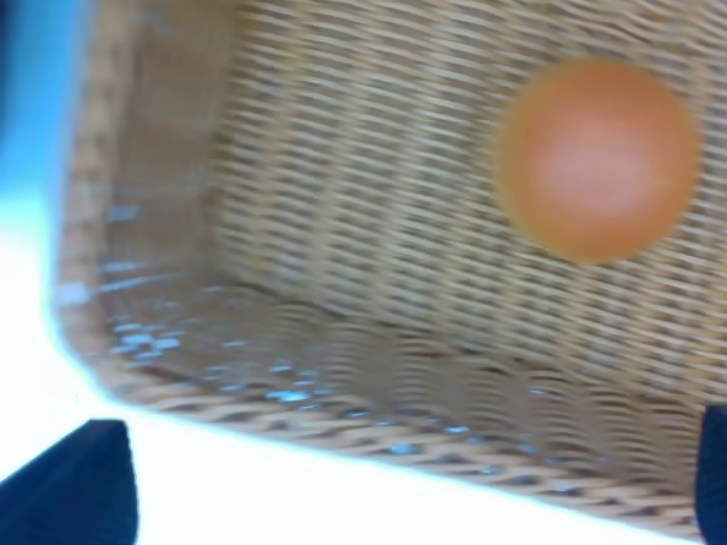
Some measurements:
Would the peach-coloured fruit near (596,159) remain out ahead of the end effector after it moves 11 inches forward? Nope
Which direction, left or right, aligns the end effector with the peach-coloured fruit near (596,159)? right
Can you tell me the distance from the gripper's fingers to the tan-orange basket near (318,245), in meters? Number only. 0.159
